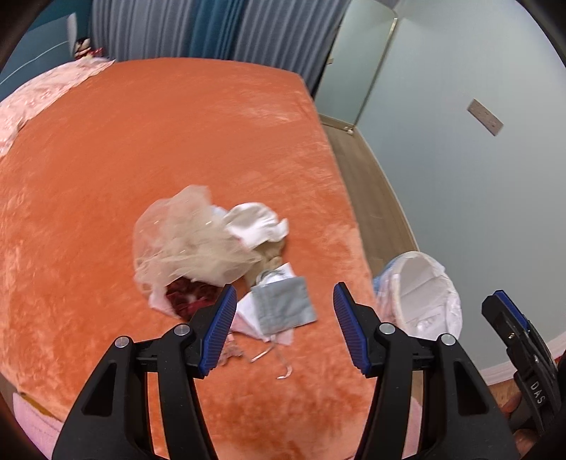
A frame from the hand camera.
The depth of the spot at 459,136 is 84.5 cm.
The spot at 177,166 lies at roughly 43.4 cm from the camera.
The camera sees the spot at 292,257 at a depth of 38.1 cm.
